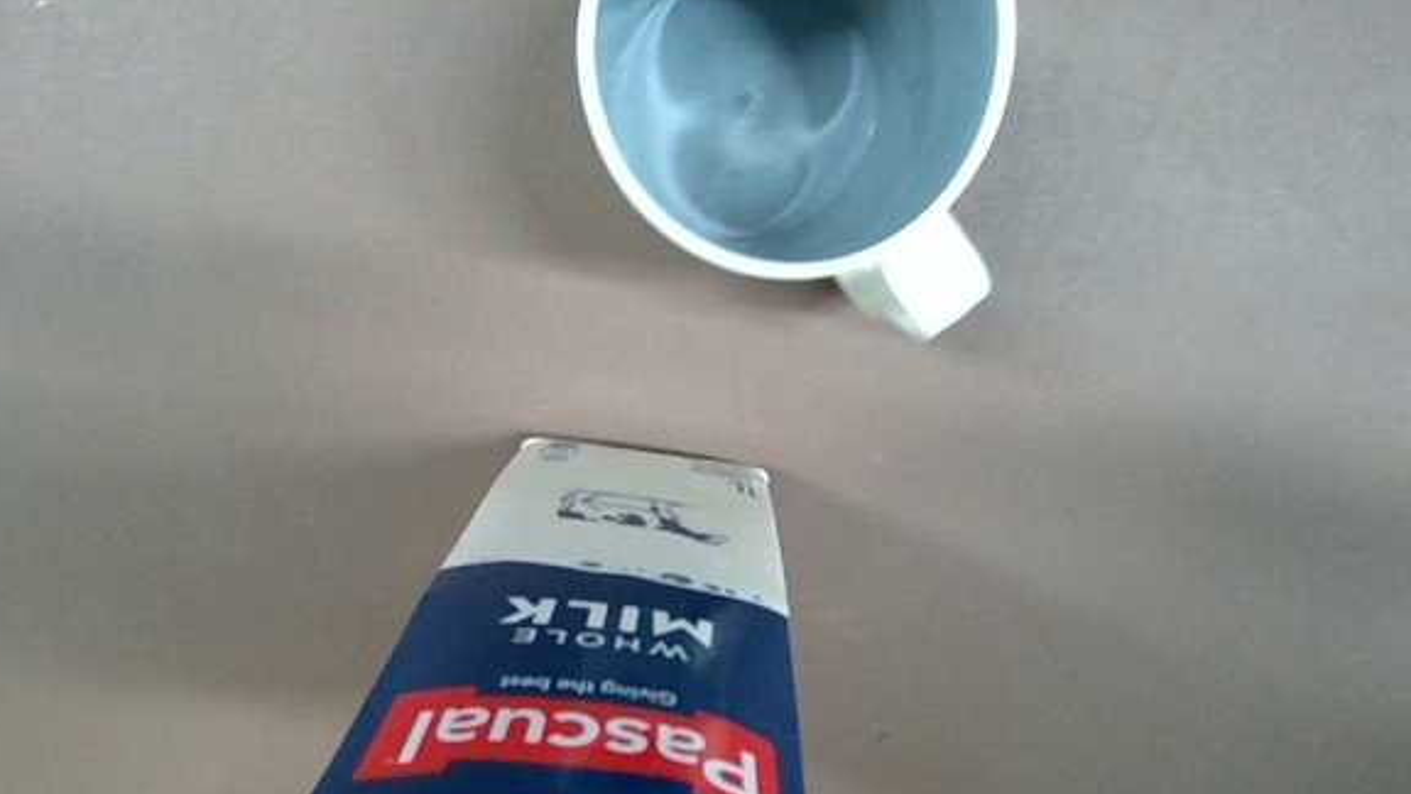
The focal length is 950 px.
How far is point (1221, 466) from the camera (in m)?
0.297
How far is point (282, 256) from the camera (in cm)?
28.1
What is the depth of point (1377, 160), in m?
0.267
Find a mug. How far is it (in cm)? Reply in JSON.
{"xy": [797, 99], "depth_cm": 26.5}
